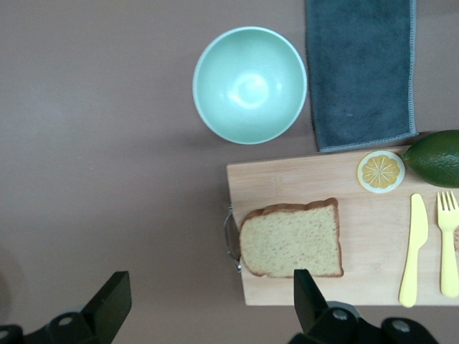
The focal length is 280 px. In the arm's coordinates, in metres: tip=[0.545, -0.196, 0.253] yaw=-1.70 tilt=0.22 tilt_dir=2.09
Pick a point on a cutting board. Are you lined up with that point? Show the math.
Cutting board: pixel (374, 218)
Where the gripper would land: (251, 173)
Error right in the image ≈ 0.171 m
Error up in the image ≈ -0.062 m
Image right, in the arm's axes = (cos(yaw), sin(yaw)) = (cos(-1.70), sin(-1.70)) = (-0.129, -0.992)
Image up, in the arm's axes = (-sin(yaw), cos(yaw)) = (0.992, -0.129)
Move = error right * image right + error up * image up = 0.171 * (-0.129, -0.992) + (-0.062) * (0.992, -0.129) = (-0.084, -0.162) m
Target = tip + move = (0.545, -0.196) + (-0.084, -0.162) = (0.461, -0.358) m
Distance to move = sqrt((-0.084)^2 + (-0.162)^2) = 0.182 m
Lined up (within 0.02 m)? 0.182 >= 0.02, so no
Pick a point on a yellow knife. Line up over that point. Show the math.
Yellow knife: pixel (418, 223)
Where the gripper would land: (251, 173)
Error right in the image ≈ 0.228 m
Error up in the image ≈ -0.065 m
Image right, in the arm's axes = (cos(yaw), sin(yaw)) = (cos(-1.70), sin(-1.70)) = (-0.129, -0.992)
Image up, in the arm's axes = (-sin(yaw), cos(yaw)) = (0.992, -0.129)
Move = error right * image right + error up * image up = 0.228 * (-0.129, -0.992) + (-0.065) * (0.992, -0.129) = (-0.094, -0.218) m
Target = tip + move = (0.545, -0.196) + (-0.094, -0.218) = (0.451, -0.414) m
Distance to move = sqrt((-0.094)^2 + (-0.218)^2) = 0.237 m
Lined up before the move (within 0.02 m)? 0.237 >= 0.02, so no
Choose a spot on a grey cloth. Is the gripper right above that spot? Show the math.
Grey cloth: pixel (359, 39)
Where the gripper would land: (251, 173)
Error right in the image ≈ 0.132 m
Error up in the image ≈ 0.171 m
Image right, in the arm's axes = (cos(yaw), sin(yaw)) = (cos(-1.70), sin(-1.70)) = (-0.129, -0.992)
Image up, in the arm's axes = (-sin(yaw), cos(yaw)) = (0.992, -0.129)
Move = error right * image right + error up * image up = 0.132 * (-0.129, -0.992) + 0.171 * (0.992, -0.129) = (0.153, -0.153) m
Target = tip + move = (0.545, -0.196) + (0.153, -0.153) = (0.698, -0.349) m
Distance to move = sqrt(0.153^2 + (-0.153)^2) = 0.216 m
Lined up (within 0.02 m)? 0.216 >= 0.02, so no
